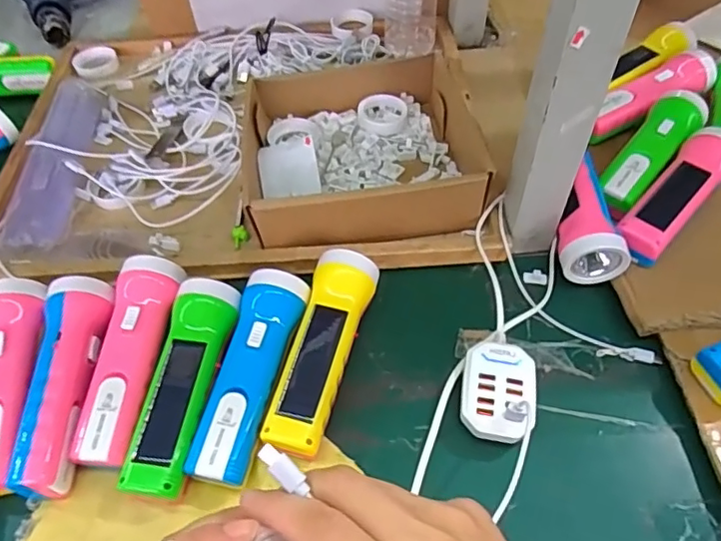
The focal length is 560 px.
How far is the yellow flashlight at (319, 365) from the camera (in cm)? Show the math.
Edge pixels: (354, 250), (287, 452)
True size ≈ 16.9 cm
Size in pixels = √((354 - 287)² + (452 - 250)²) = 213 px
Depth = focal length · true size / size in pixels = 560 · 16.9 / 213 = 44.4 cm
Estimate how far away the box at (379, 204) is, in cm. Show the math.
Edge pixels: (241, 168), (494, 170)
True size ≈ 25.1 cm
Size in pixels = √((494 - 241)² + (170 - 168)²) = 253 px
Depth = focal length · true size / size in pixels = 560 · 25.1 / 253 = 55.6 cm
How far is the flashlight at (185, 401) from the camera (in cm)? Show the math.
Edge pixels: (215, 279), (145, 494)
True size ≈ 17.3 cm
Size in pixels = √((215 - 145)² + (494 - 279)²) = 226 px
Depth = focal length · true size / size in pixels = 560 · 17.3 / 226 = 42.9 cm
